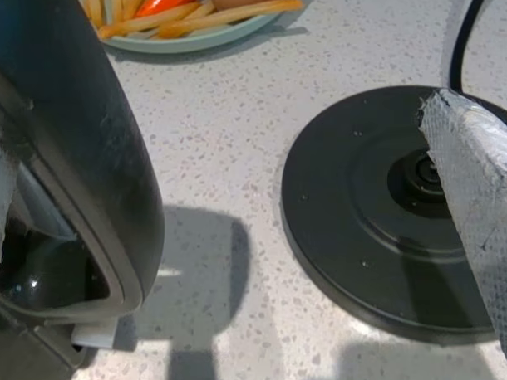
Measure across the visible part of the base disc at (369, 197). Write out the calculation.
Actual span ~ 12.8 cm
Edges: (346, 98), (402, 335)
Span in the image = sqrt((402 - 346)**2 + (335 - 98)**2) = 244 px
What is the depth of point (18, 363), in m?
0.212
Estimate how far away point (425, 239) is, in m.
0.244
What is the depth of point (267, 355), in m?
0.240
